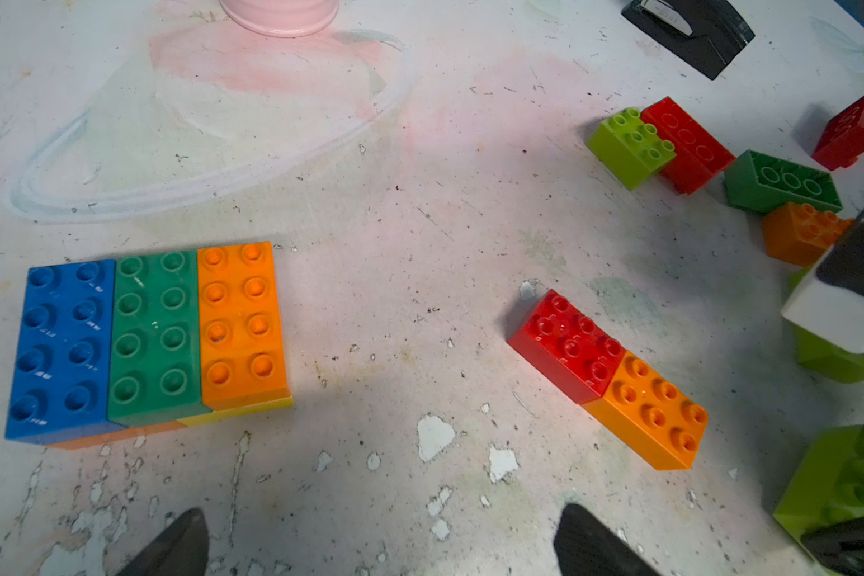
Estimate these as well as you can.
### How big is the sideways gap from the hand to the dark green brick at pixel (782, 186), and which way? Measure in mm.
right by 279 mm

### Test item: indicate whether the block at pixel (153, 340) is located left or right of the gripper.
left

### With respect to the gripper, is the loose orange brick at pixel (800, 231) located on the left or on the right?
right

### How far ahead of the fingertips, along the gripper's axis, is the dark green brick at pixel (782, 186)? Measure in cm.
20.5 cm

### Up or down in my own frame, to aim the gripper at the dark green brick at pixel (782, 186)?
up

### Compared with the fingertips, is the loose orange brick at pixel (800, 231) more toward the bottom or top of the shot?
top

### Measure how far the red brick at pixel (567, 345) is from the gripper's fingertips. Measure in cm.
13.5 cm

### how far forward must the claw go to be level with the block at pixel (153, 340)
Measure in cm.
6.3 cm

